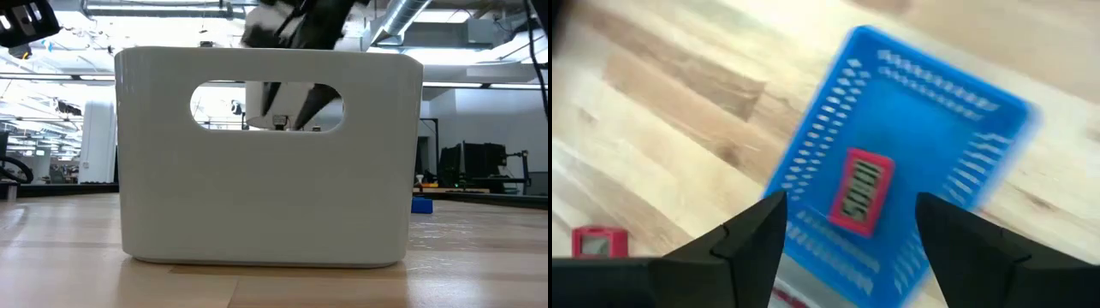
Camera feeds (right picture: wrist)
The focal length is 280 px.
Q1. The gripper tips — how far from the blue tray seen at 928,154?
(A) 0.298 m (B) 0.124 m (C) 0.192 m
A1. (B) 0.124 m

